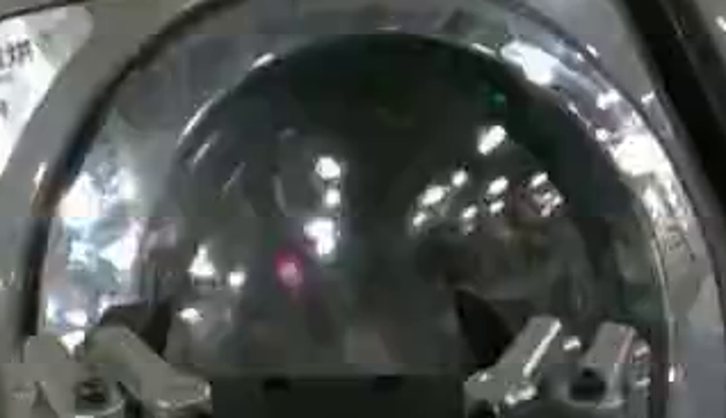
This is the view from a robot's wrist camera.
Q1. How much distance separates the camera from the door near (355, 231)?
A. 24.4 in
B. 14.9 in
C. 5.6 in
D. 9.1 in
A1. A. 24.4 in

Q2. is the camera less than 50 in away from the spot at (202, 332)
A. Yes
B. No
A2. A. Yes

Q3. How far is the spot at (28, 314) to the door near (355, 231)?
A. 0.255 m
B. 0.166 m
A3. A. 0.255 m

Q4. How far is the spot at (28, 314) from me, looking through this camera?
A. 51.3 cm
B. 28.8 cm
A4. A. 51.3 cm

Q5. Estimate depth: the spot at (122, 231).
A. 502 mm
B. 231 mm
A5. A. 502 mm

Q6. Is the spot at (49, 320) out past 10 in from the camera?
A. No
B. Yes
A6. B. Yes

